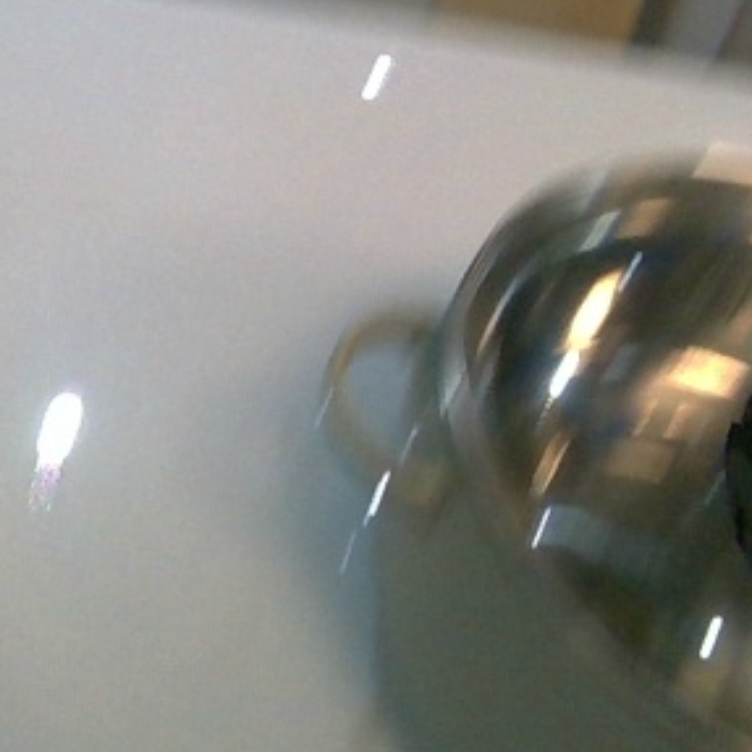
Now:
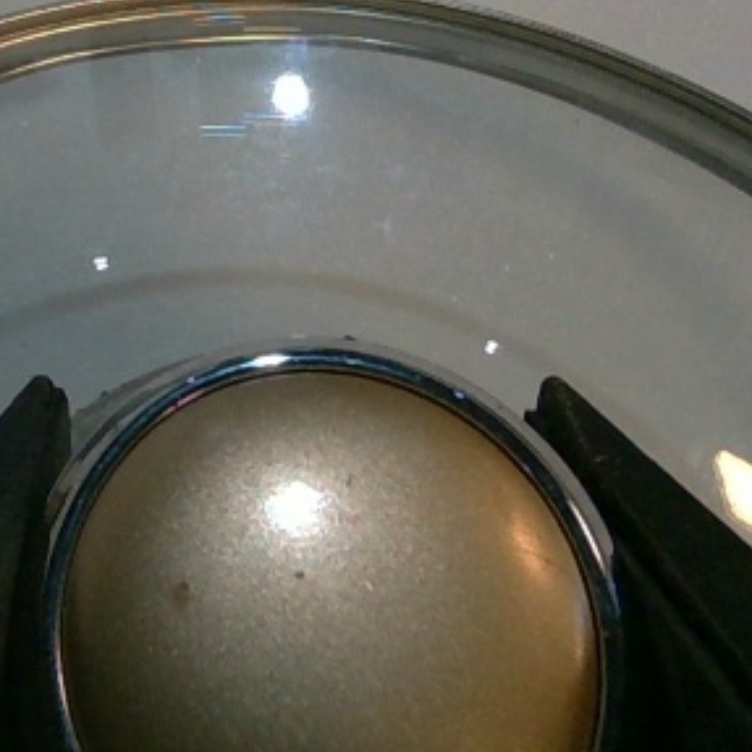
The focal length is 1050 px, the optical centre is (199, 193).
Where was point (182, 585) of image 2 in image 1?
moved
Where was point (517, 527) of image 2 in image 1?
moved
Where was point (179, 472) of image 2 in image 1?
moved
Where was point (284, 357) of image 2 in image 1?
moved
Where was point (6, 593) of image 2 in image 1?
on the gripper
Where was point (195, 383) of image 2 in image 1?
moved
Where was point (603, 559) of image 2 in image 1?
on the gripper
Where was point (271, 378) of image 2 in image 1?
moved
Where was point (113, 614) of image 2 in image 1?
moved
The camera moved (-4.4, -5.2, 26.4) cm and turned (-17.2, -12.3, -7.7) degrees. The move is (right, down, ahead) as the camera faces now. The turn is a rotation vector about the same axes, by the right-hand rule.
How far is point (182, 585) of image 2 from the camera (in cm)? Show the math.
In image 1: it moved, so can't triangulate
Estimated depth ≈ 7.5 cm
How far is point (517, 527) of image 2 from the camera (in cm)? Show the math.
In image 1: it moved, so can't triangulate
Estimated depth ≈ 7.7 cm
